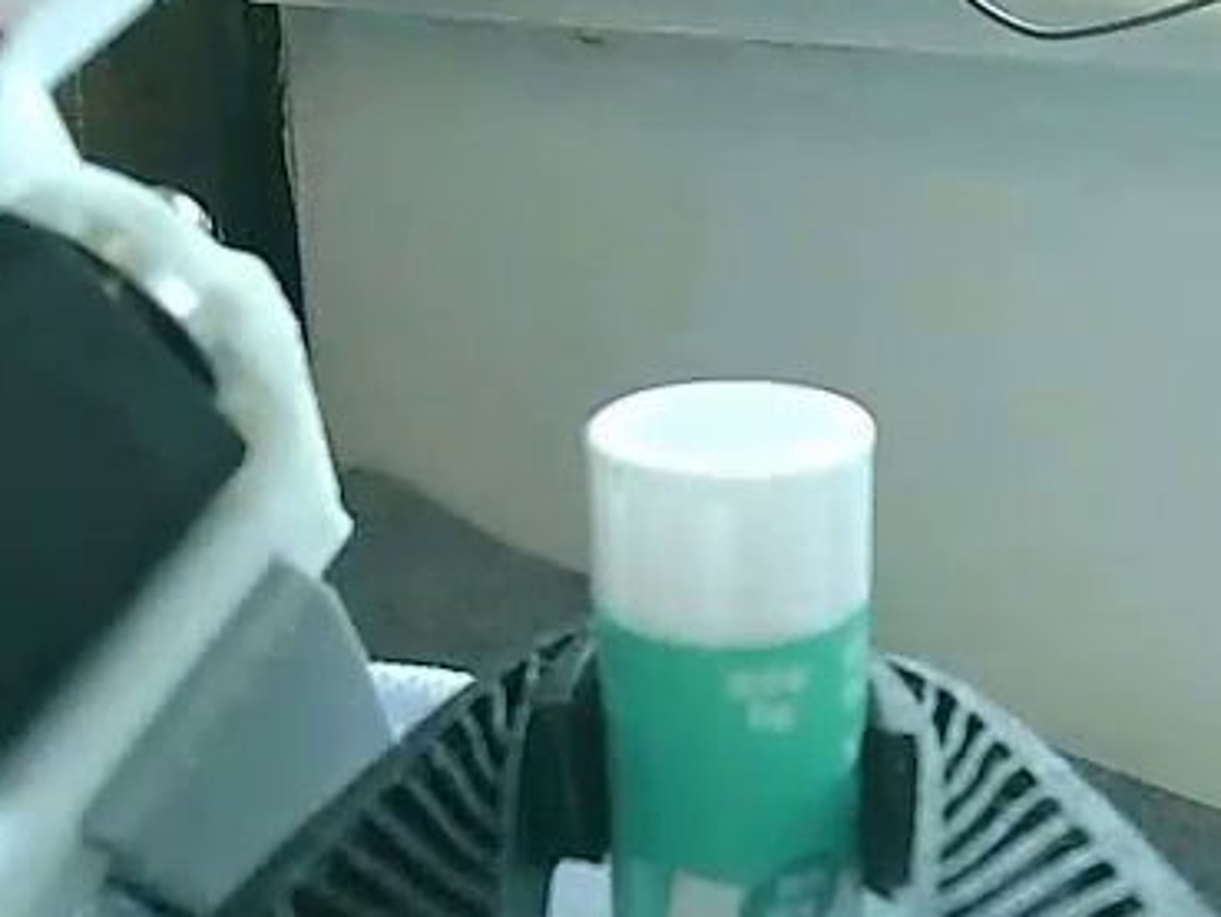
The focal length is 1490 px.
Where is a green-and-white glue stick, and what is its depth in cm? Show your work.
Position in the image: (729, 484)
Edges: (610, 781), (855, 781)
Size in the image = 855 - 610 = 245 px
Actual size ≈ 1.9 cm
Depth = focal length · actual size / size in the image = 1490 · 1.9 / 245 = 11.6 cm
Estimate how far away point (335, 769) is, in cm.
12.2
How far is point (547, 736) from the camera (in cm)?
11.2
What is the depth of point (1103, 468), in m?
0.493
